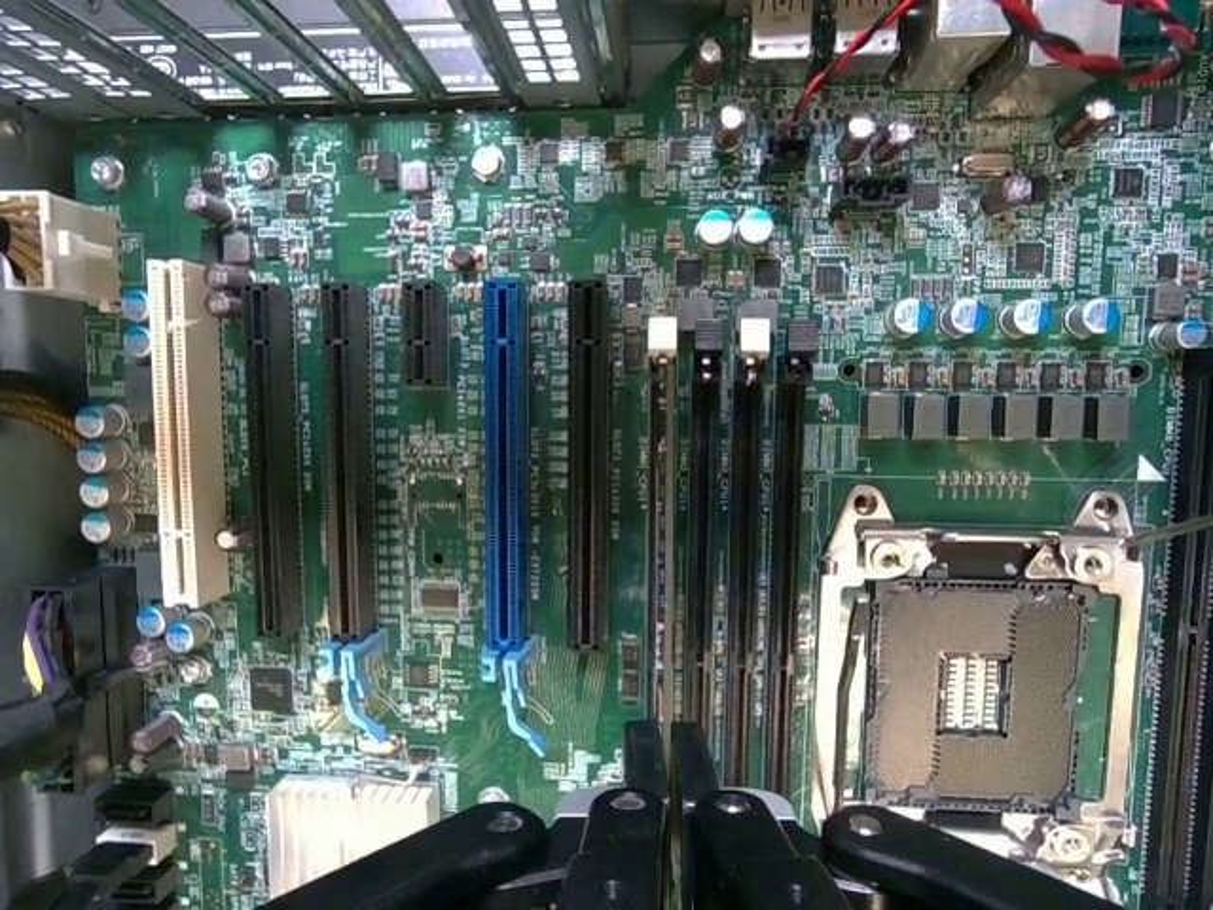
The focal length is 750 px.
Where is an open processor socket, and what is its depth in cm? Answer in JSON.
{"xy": [975, 675], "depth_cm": 18.5}
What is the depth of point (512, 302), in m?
0.179
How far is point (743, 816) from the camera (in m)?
0.096
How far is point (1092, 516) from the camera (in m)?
0.178
